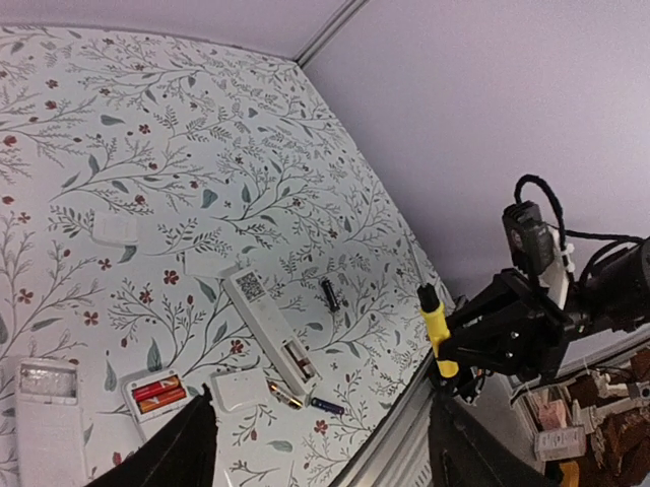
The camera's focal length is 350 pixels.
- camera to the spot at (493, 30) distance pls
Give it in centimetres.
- 58.7 cm.
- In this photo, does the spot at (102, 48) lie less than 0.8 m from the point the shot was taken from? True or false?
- True.
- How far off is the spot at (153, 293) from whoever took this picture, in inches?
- 11.8 in.
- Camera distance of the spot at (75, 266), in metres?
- 0.255 m.
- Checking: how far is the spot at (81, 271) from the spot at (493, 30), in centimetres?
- 81.6 cm.
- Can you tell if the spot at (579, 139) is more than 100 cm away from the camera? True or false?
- False.
